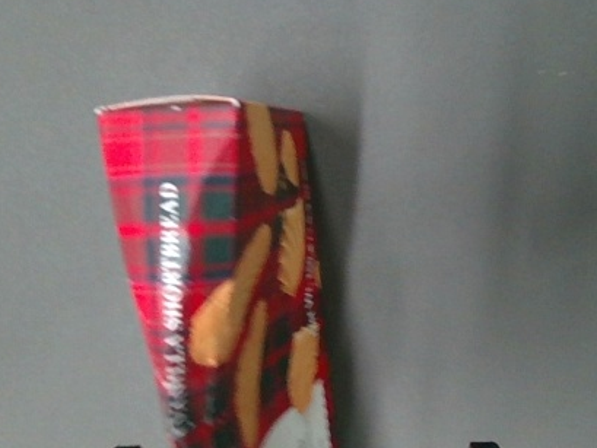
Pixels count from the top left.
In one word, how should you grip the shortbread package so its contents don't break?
Gently
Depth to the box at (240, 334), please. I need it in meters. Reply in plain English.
The distance from the camera to the box at (240, 334) comes out to 0.180 m.
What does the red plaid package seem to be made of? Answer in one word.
Cardboard
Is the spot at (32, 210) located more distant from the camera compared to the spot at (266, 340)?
Yep
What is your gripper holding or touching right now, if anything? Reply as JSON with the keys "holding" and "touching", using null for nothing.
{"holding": null, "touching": null}
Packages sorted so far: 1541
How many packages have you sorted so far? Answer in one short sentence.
I have sorted 1541 packages so far.
